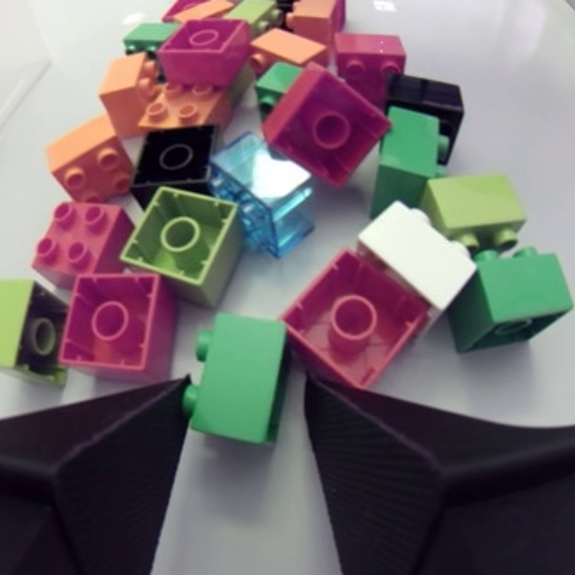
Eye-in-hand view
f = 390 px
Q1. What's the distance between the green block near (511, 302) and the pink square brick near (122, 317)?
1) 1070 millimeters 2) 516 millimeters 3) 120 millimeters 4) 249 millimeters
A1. 3

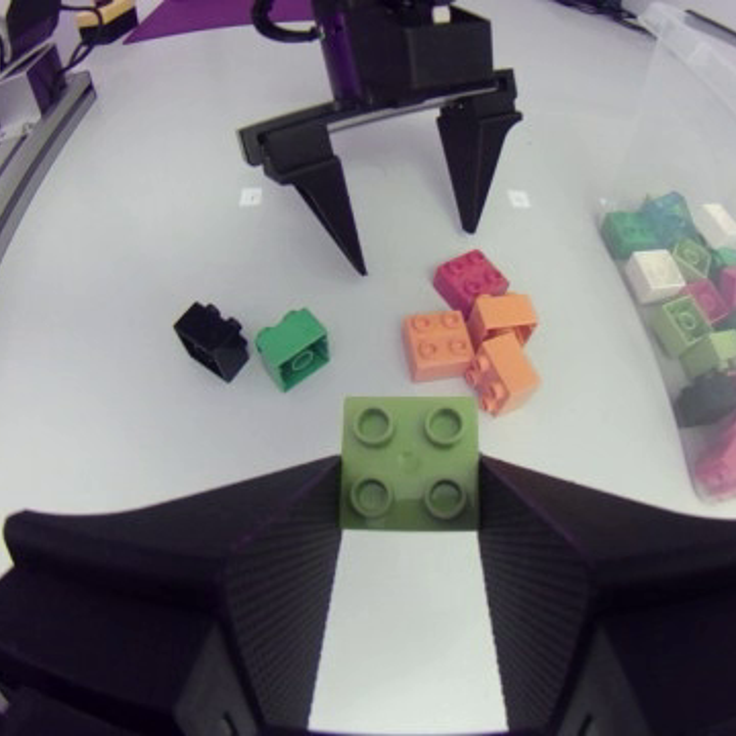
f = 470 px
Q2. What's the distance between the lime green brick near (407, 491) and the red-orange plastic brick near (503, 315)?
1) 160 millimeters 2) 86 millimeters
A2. 1

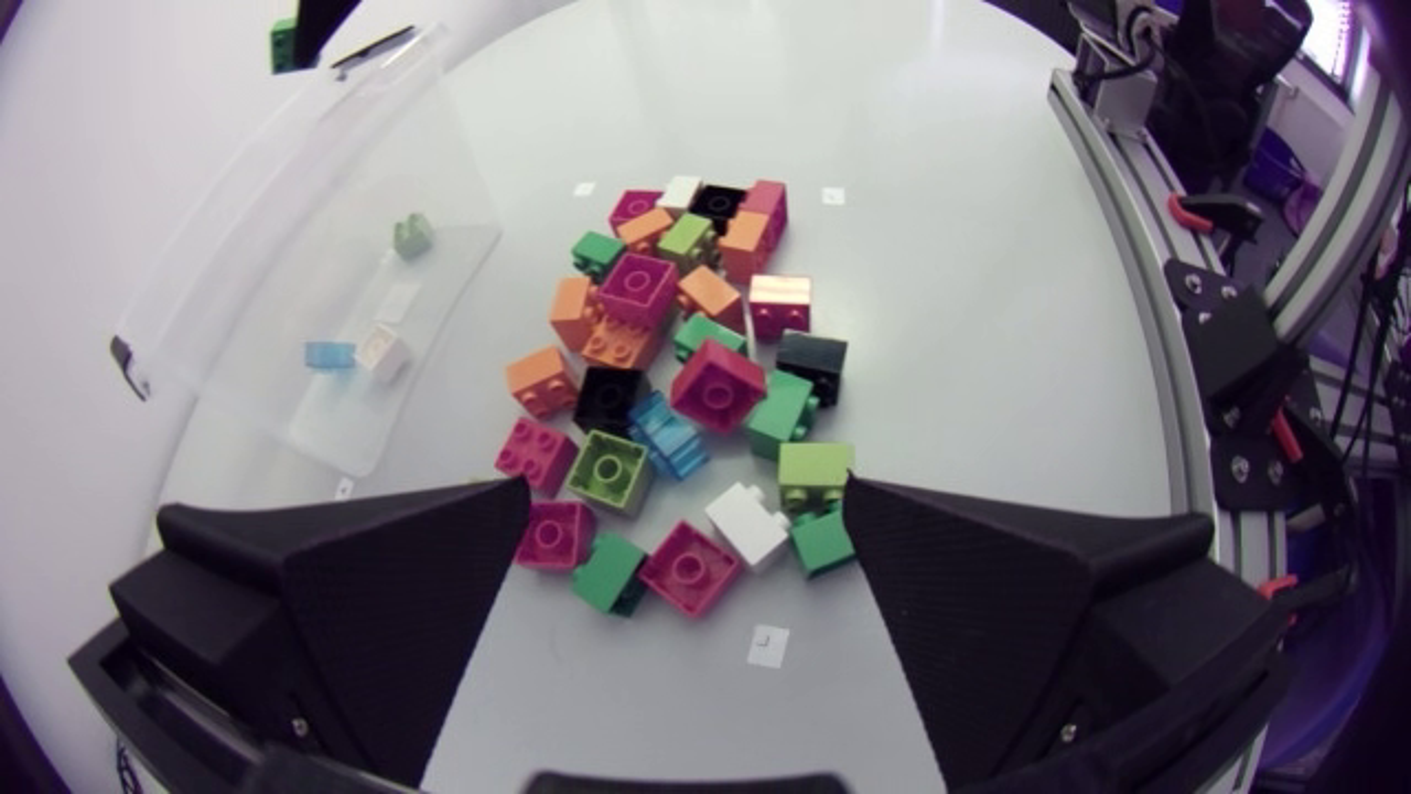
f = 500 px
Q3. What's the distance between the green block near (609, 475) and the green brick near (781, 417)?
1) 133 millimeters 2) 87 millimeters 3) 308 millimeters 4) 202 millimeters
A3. 2

